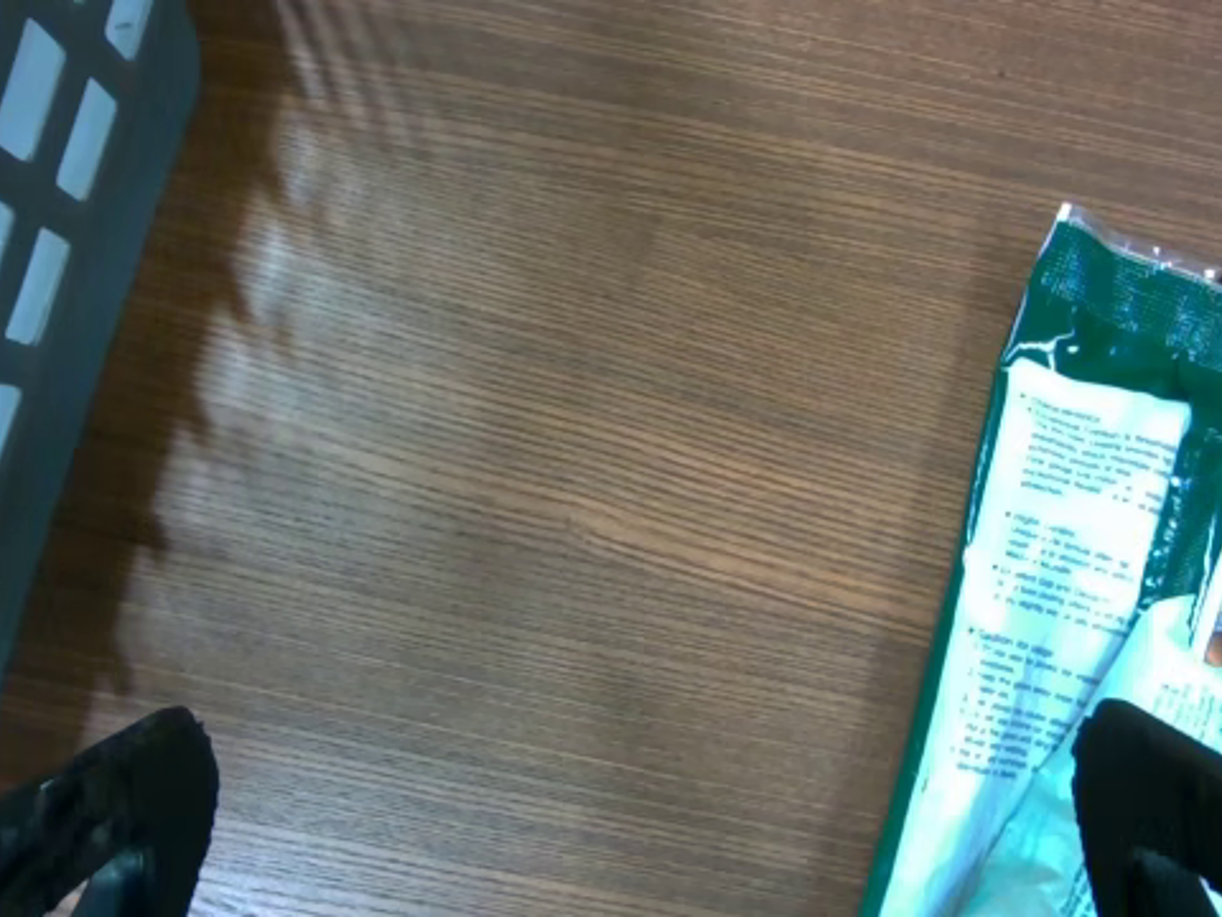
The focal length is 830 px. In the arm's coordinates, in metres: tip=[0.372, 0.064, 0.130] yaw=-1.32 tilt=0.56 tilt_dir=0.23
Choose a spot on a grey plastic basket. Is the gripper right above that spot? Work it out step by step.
Grey plastic basket: pixel (14, 100)
Going straight down, the gripper lands at: (636, 629)
Offset right in the picture ≈ -0.128 m
Offset up in the picture ≈ 0.112 m
Picture right, in the arm's axes = (cos(yaw), sin(yaw)) = (cos(-1.32), sin(-1.32)) = (0.248, -0.969)
Picture up, in the arm's axes = (-sin(yaw), cos(yaw)) = (0.969, 0.248)
Move = offset right × picture right + offset up × picture up = -0.128 × (0.248, -0.969) + 0.112 × (0.969, 0.248) = (0.077, 0.152) m
New position = tip + move = (0.372, 0.064) + (0.077, 0.152) = (0.449, 0.216) m
Length of the move = √(0.077² + 0.152²) = 0.170 m
Lined up (within 0.02 m)? 0.170 ≥ 0.02, so no
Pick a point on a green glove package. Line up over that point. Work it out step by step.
Green glove package: pixel (1213, 475)
Going straight down, the gripper lands at: (636, 629)
Offset right in the picture ≈ 0.162 m
Offset up in the picture ≈ 0.045 m
Picture right, in the arm's axes = (cos(yaw), sin(yaw)) = (cos(-1.32), sin(-1.32)) = (0.248, -0.969)
Picture up, in the arm's axes = (-sin(yaw), cos(yaw)) = (0.969, 0.248)
Move = offset right × picture right + offset up × picture up = 0.162 × (0.248, -0.969) + 0.045 × (0.969, 0.248) = (0.084, -0.146) m
New position = tip + move = (0.372, 0.064) + (0.084, -0.146) = (0.456, -0.082) m
Length of the move = √(0.084² + (-0.146)²) = 0.168 m
Lined up before the move (within 0.02 m)? 0.168 ≥ 0.02, so no
